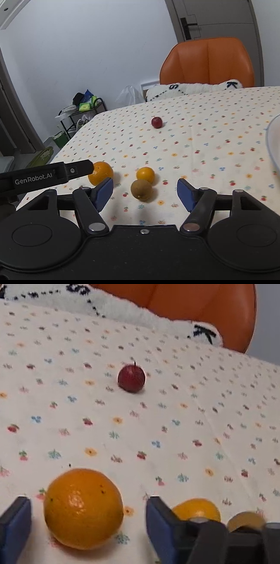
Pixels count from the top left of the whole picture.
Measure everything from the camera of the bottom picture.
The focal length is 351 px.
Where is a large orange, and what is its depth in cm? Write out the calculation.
Position in the image: (83, 508)
Opposite edges: (83, 468), (83, 551)
Size in pixels = 551 - 468 = 83 px
Physical size ≈ 3.8 cm
Depth = focal length * physical size / size in pixels = 351 * 3.8 / 83 = 16.1 cm
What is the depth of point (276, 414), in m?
0.357
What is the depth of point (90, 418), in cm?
25.6
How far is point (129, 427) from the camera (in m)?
0.260
